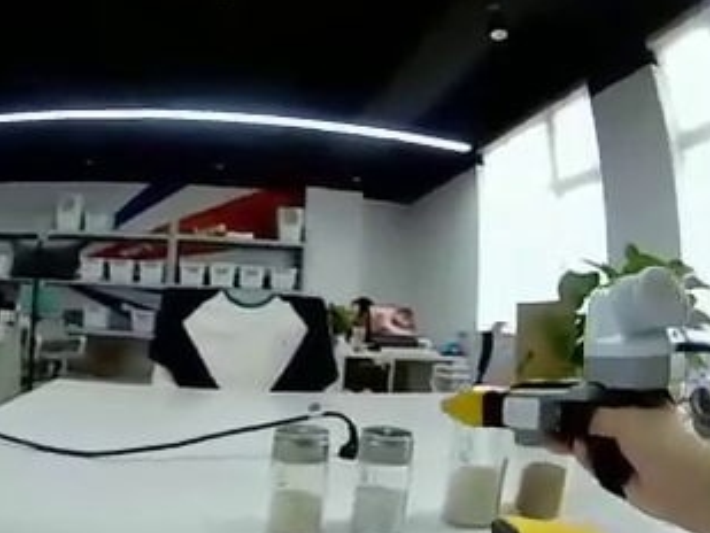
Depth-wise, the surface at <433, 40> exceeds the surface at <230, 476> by 2.38 metres.
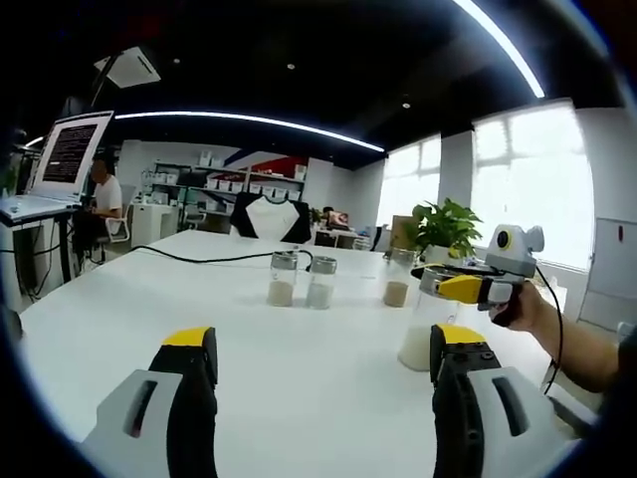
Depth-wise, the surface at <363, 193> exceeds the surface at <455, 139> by 2.53 metres.
